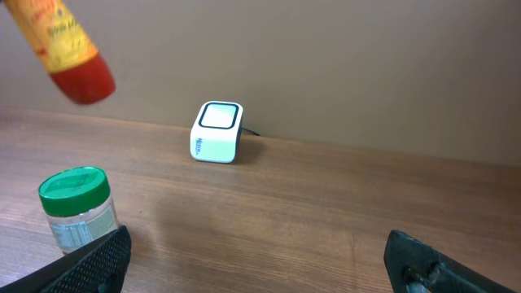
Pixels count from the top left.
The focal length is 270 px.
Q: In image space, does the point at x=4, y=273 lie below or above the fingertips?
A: below
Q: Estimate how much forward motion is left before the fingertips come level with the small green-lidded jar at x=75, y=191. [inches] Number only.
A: 6.1
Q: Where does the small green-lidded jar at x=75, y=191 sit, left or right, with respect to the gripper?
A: left
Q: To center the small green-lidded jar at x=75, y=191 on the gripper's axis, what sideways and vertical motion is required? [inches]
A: left 7.5, then down 3.4
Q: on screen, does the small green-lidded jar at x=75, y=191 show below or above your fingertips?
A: above
